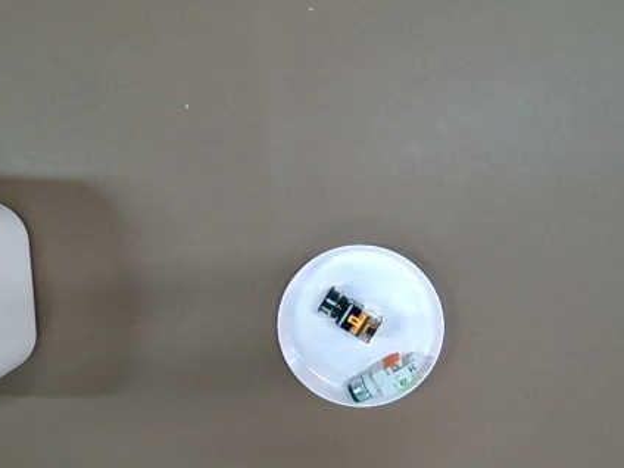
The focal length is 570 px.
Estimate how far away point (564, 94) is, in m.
0.595
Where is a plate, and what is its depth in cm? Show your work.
Pixel: (377, 277)
Edge pixels: (277, 326), (443, 326)
Apparent size = 443 − 277 = 166 px
Actual size ≈ 18.5 cm
Depth = focal length × actual size / apparent size = 570 × 18.5 / 166 = 63.5 cm
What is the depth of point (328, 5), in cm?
59.4
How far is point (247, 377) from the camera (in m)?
0.668
